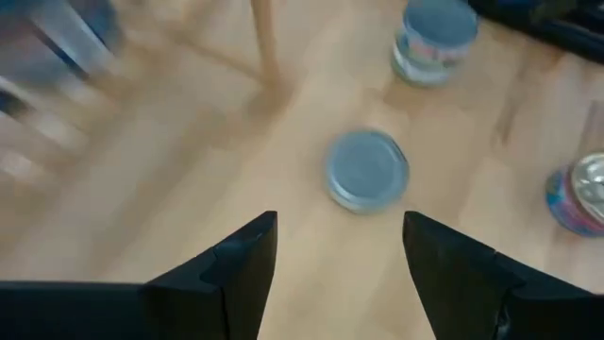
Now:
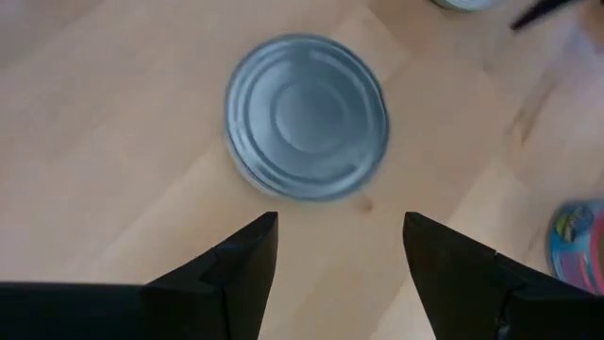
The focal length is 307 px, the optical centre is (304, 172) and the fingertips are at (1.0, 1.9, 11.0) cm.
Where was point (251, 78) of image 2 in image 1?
[334, 159]
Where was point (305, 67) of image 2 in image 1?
[358, 145]
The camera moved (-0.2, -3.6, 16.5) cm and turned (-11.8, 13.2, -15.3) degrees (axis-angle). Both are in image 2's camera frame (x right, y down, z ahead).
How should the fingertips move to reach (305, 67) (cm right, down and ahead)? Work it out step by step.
In image 1: (358, 145)
Lens distortion: small, but the point shifts too little to triangulate reliably
Depth by eye ≈ 16.1 cm
Right of the camera = (x - centre x) * depth / focal length = (305 - 304) * 16.1 / 307 = 0.1 cm
Down from the camera = (y - centre y) * depth / focal length = (67 - 172) * 16.1 / 307 = -5.5 cm
From the fingertips = (right, down, depth) - fingertips = (0.1, -5.5, 16.1) - (1.0, 1.9, 11.0) = (-0.9, -7.4, 5.1) cm
Is that point where the fingertips would close? no
